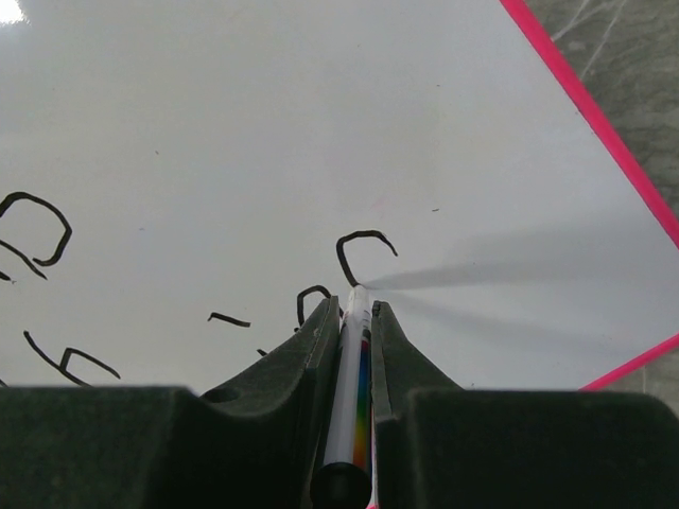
Find the real distance, not the image one, between the spot at <199, 45> and the spot at <150, 214>. No need to be exact.
Answer: 7 cm
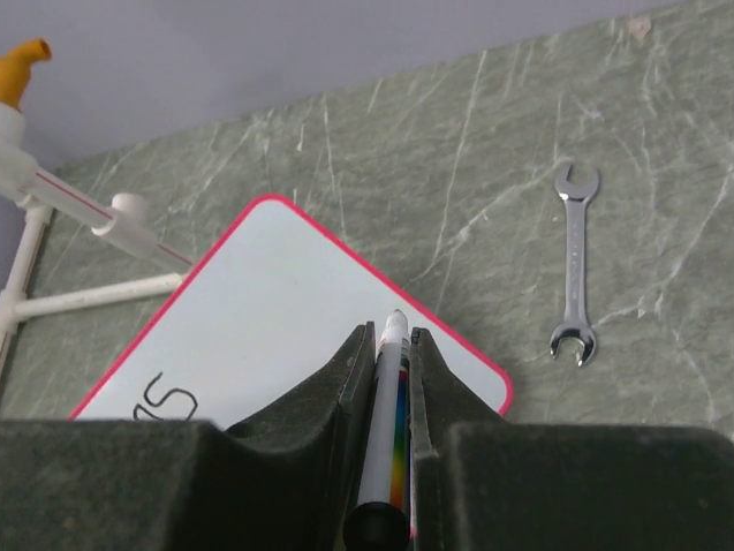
Find the real distance, not the image one, between the spot at <582, 217> and the spot at <275, 106>. No need to be exact.
Answer: 50 cm
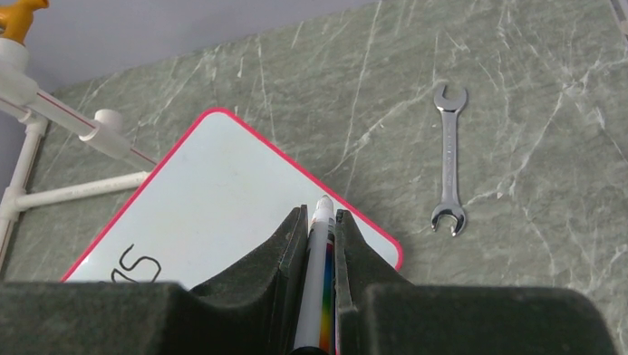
Find the real distance, not the image one, between the spot at <108, 94> and the spot at <245, 139>. No need to be exact.
Answer: 53 cm
